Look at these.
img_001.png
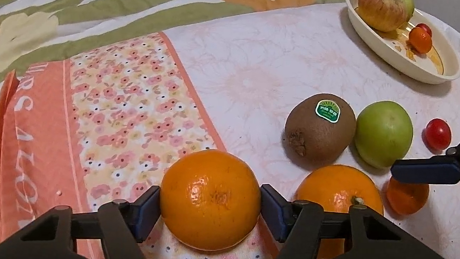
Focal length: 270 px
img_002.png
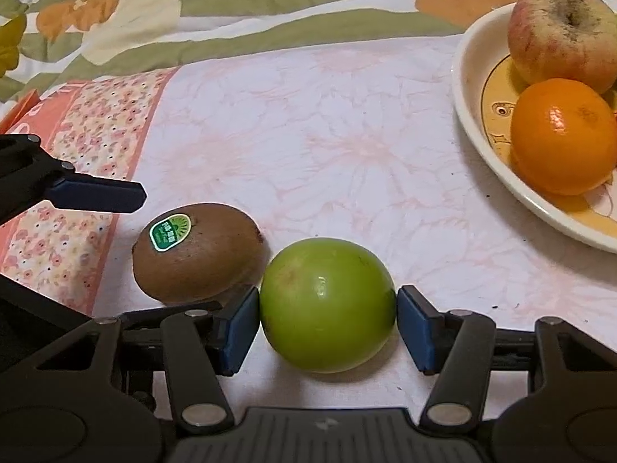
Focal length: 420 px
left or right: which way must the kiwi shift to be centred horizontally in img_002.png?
Right
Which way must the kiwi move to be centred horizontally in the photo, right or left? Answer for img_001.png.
Left
